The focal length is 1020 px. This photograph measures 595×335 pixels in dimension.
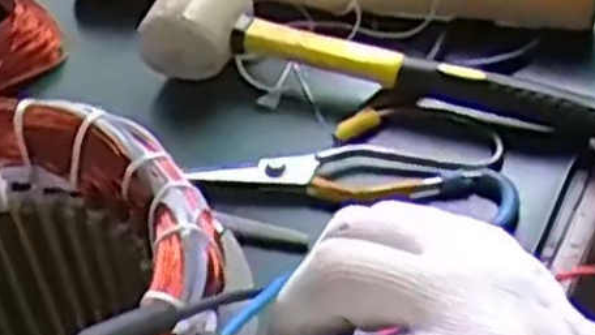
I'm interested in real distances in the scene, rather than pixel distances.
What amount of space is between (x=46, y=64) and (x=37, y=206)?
0.317 meters

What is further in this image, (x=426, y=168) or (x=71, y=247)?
(x=426, y=168)

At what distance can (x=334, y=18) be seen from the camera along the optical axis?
0.637 metres

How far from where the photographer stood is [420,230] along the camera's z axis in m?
0.281

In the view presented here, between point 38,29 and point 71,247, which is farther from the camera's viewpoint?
point 38,29

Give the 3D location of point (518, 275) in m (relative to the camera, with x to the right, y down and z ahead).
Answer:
(0.060, 0.030, 0.275)

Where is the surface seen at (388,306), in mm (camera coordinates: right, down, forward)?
(23, 36, 260)

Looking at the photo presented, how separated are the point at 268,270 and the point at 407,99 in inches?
5.54

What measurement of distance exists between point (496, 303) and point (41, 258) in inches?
6.31

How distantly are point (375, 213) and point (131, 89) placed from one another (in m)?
0.370

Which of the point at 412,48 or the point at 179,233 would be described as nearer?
the point at 179,233

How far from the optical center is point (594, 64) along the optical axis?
2.063ft

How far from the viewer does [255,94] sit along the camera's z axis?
597 mm

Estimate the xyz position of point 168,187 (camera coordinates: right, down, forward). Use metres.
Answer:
(-0.036, 0.006, 0.292)

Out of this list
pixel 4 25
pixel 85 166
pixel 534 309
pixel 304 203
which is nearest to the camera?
pixel 534 309

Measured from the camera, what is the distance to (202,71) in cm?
58.7

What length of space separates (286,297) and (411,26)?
1.289ft

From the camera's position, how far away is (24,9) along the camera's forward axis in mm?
621

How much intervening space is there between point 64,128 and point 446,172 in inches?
10.42

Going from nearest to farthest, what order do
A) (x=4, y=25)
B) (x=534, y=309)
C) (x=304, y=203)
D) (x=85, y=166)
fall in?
(x=534, y=309)
(x=85, y=166)
(x=304, y=203)
(x=4, y=25)

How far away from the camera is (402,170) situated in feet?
1.783

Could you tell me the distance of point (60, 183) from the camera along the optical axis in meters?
0.327

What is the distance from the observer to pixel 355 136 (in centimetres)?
55.4
